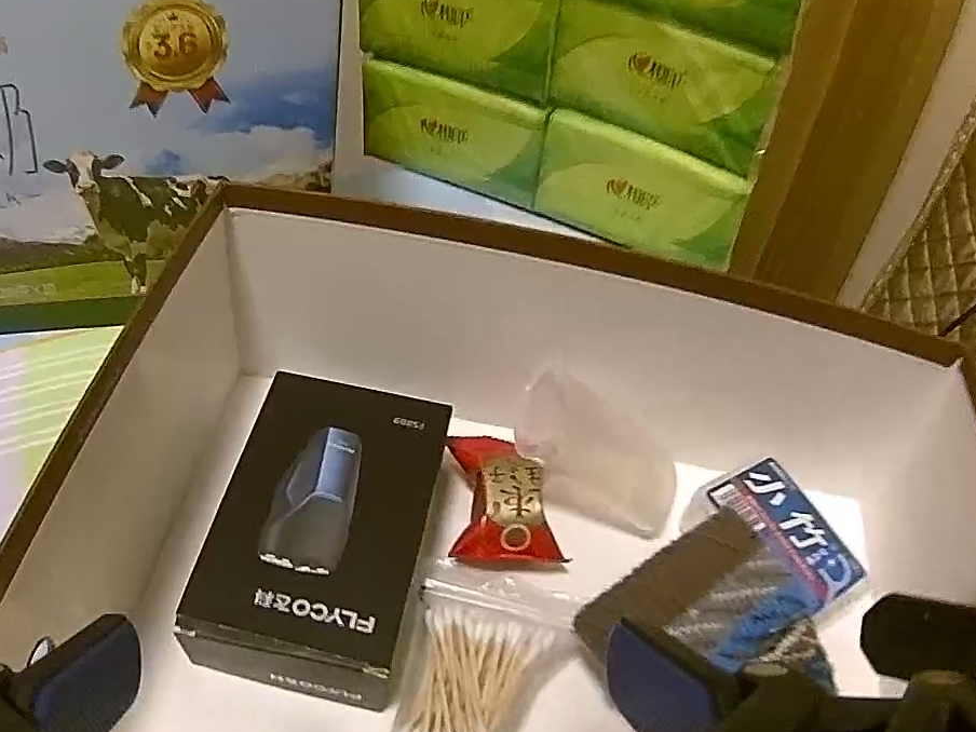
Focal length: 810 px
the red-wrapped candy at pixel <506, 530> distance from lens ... 33.2 cm
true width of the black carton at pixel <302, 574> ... 7.8 cm
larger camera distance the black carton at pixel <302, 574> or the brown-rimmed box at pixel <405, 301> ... the brown-rimmed box
